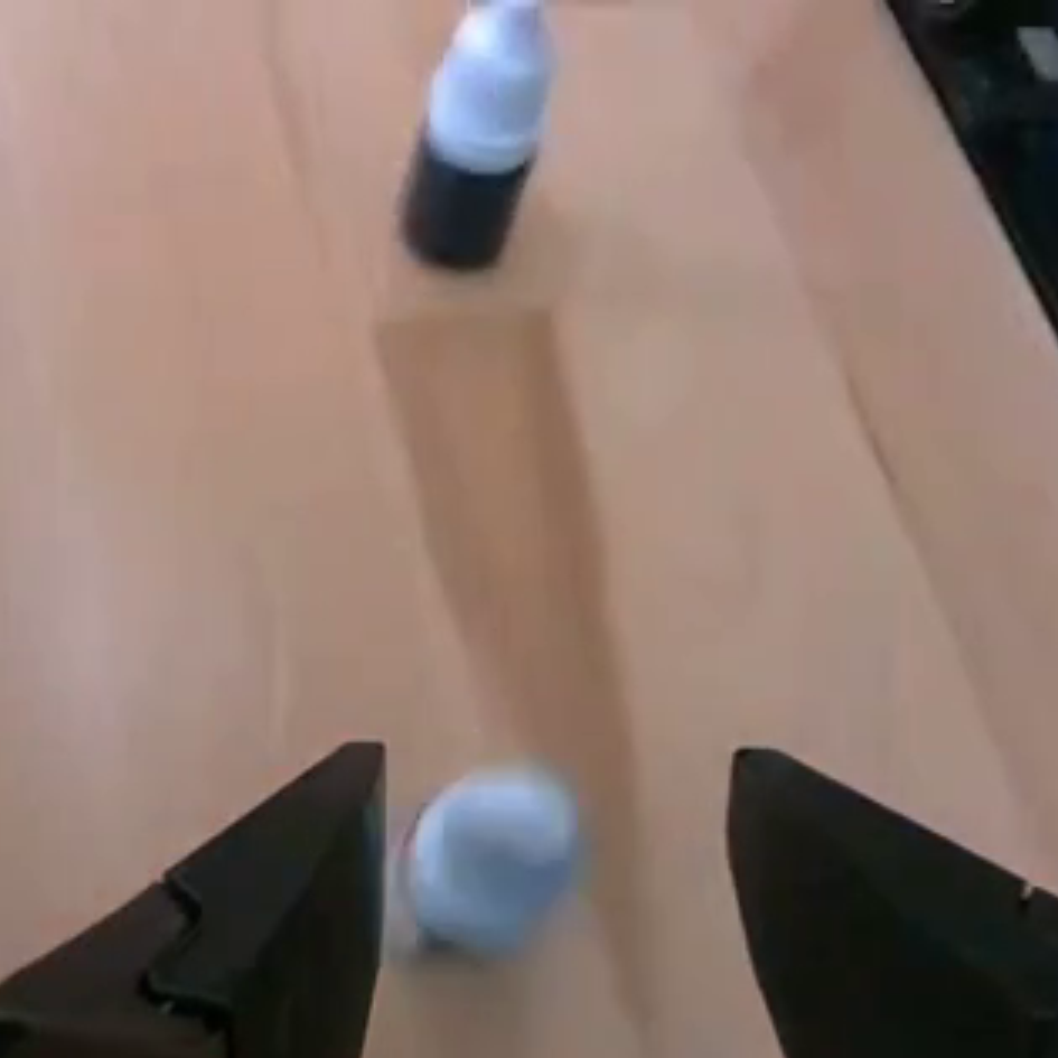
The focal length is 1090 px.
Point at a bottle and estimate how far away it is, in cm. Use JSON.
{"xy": [488, 95], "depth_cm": 15.1}
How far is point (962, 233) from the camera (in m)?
0.218
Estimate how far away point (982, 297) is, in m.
0.213
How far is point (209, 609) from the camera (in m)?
0.156
